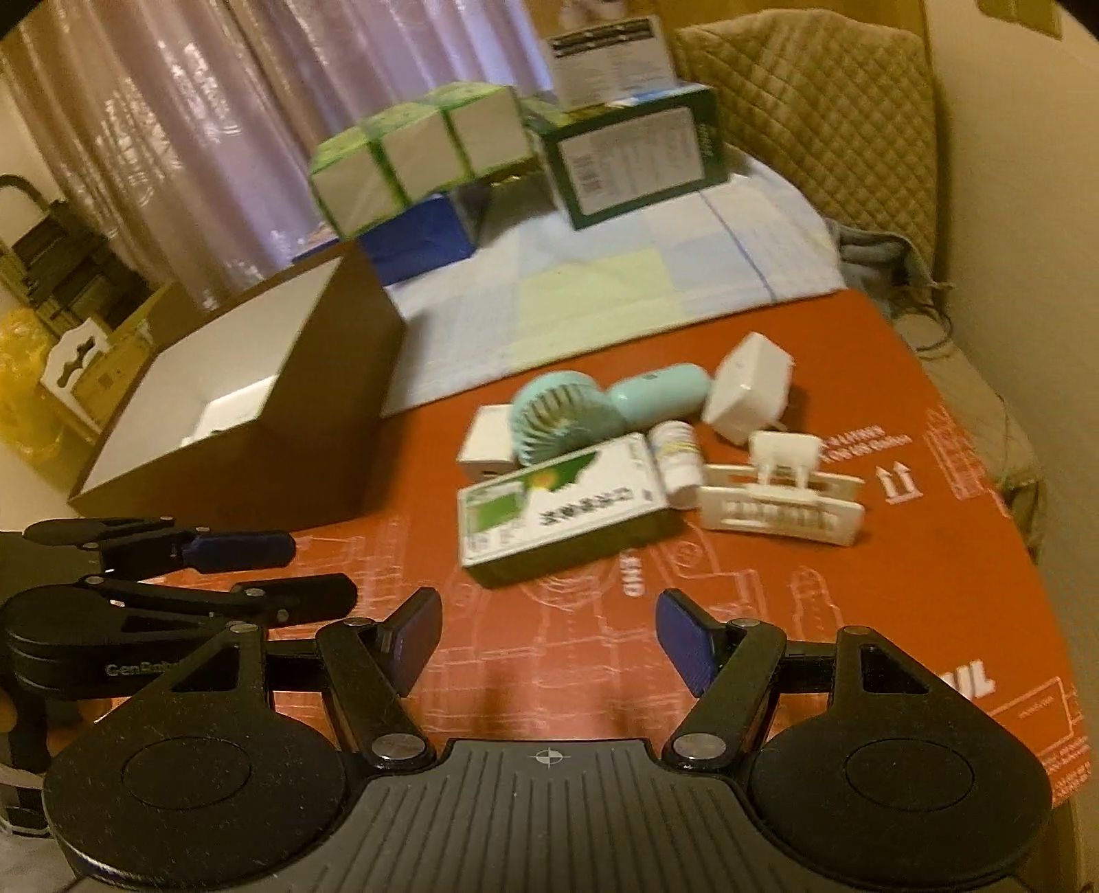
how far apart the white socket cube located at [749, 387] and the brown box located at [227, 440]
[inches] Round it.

12 in.

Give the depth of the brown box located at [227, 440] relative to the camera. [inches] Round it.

11 in.

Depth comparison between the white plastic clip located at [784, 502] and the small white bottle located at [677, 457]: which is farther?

The small white bottle.

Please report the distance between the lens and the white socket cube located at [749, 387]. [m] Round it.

0.24 m.

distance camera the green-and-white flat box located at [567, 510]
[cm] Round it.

26 cm.

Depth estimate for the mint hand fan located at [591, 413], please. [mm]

278 mm.

